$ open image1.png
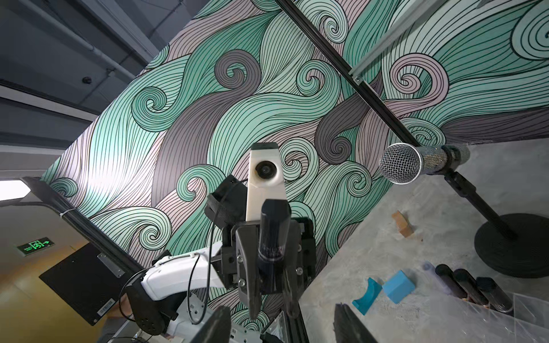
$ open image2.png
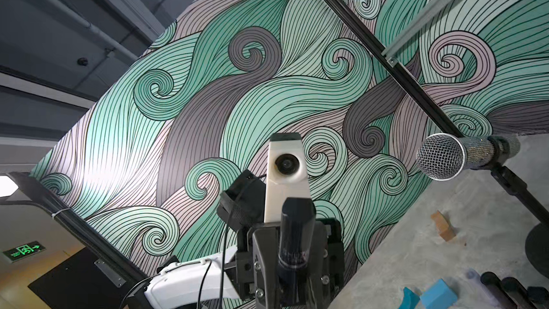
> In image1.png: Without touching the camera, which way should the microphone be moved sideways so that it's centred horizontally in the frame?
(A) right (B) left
B
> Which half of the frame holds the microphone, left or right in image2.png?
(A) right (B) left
A
